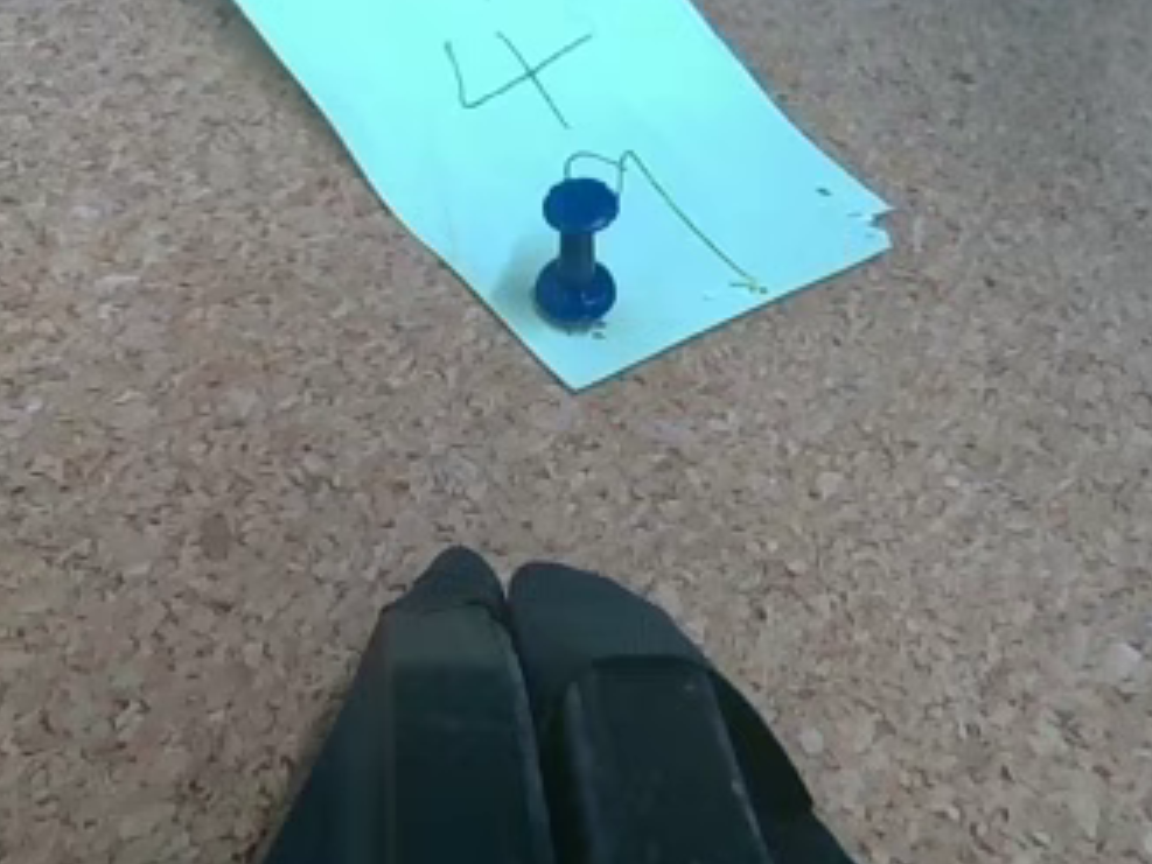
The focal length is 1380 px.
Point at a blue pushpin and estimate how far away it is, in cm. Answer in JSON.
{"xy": [579, 208], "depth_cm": 12.6}
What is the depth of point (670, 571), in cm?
11.6
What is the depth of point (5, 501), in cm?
11.1
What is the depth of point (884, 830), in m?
0.103
